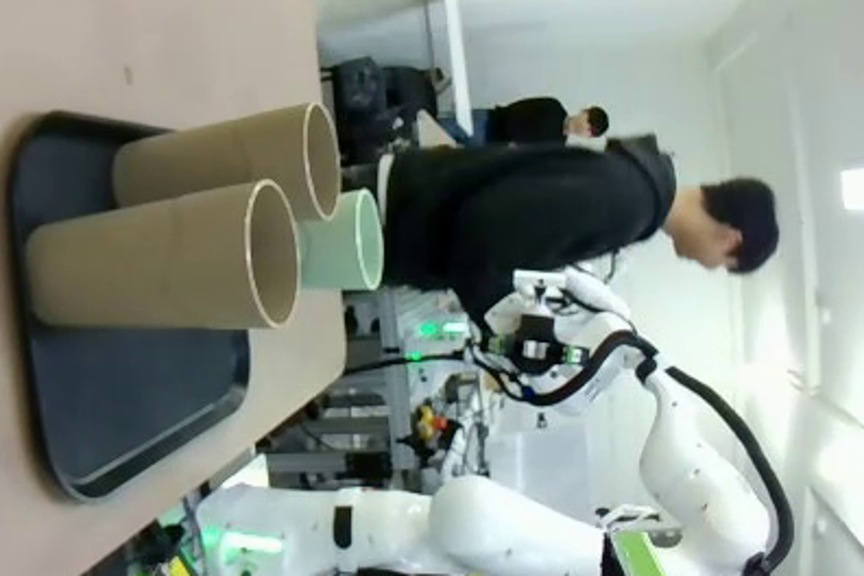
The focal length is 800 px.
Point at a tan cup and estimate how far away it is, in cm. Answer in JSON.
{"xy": [199, 260], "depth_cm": 42.6}
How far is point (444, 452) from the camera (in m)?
2.565
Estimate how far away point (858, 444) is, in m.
3.240
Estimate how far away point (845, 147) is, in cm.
334.7
